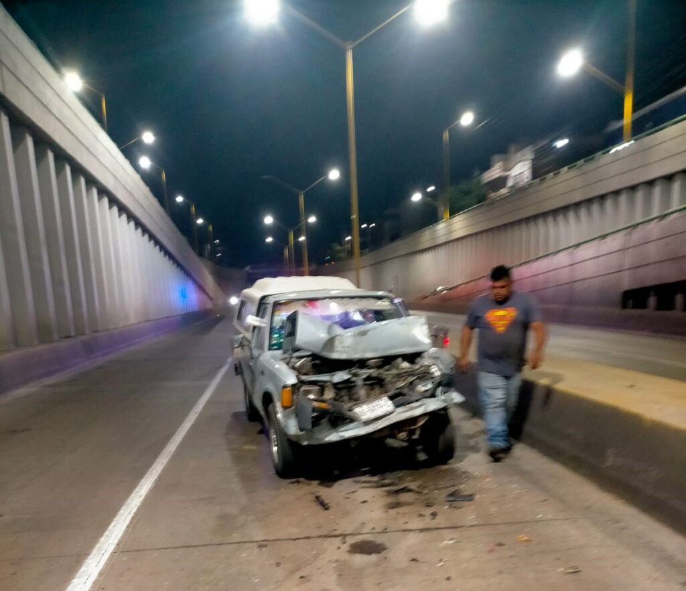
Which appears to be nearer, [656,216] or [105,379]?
[105,379]

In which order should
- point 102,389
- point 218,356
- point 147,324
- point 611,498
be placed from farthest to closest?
point 147,324, point 218,356, point 102,389, point 611,498

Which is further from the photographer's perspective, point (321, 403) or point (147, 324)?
point (147, 324)

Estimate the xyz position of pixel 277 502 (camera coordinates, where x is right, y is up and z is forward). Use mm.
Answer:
(-548, -1724, 4352)

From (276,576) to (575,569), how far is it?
1810mm

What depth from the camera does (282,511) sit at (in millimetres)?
4184

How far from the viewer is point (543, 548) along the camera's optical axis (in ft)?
11.2

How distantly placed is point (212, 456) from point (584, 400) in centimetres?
377

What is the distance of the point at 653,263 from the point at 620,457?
1233 cm

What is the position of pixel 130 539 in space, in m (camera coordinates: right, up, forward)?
(-1.53, -1.76, 3.78)

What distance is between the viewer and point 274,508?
4242 mm

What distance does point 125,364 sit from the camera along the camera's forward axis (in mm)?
13469

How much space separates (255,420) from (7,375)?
5709mm

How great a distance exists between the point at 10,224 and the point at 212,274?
159 feet

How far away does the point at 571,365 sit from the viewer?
21.9 feet

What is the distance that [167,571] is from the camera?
3.32 metres

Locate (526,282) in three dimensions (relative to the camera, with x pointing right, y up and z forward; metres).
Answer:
(7.42, 0.54, 21.14)

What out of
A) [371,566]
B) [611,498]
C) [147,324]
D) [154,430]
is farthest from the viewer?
[147,324]

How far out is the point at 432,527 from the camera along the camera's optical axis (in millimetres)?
3791

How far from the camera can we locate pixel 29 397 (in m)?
9.33

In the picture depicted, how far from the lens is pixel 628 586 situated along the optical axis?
296cm

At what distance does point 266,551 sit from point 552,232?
22546mm
